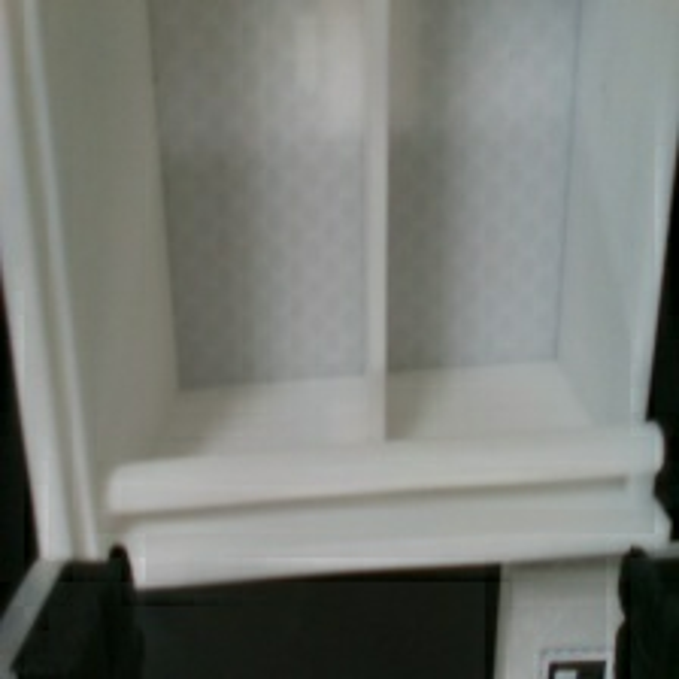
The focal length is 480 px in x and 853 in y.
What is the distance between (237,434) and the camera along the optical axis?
14.3cm

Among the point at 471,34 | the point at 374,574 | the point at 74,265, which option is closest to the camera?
the point at 74,265

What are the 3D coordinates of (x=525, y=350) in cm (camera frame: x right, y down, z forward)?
(5.9, 0.3, 15.6)

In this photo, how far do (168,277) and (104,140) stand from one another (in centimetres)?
4.2

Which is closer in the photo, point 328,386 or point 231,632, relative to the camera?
point 328,386

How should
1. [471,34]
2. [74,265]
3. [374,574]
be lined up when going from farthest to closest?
[374,574], [471,34], [74,265]

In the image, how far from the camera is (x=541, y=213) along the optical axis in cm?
14.8

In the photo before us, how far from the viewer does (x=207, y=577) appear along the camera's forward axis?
106mm

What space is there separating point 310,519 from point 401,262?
6.4 centimetres

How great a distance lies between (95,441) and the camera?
10.6 centimetres

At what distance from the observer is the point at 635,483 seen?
107 millimetres

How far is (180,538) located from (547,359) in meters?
0.115

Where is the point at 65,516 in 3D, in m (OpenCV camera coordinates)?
(-0.059, 0.022, 0.101)

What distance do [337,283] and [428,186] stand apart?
0.033 meters

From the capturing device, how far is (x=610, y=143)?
0.403 ft

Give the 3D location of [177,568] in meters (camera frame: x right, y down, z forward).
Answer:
(-0.037, 0.029, 0.106)

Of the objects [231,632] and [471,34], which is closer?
[471,34]

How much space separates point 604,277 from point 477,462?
4.9 cm

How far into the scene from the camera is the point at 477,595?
0.177 meters

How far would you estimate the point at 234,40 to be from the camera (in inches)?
5.59

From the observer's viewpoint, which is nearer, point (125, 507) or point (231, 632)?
point (125, 507)

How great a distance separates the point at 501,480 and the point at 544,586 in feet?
0.235

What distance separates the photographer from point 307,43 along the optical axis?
0.467ft
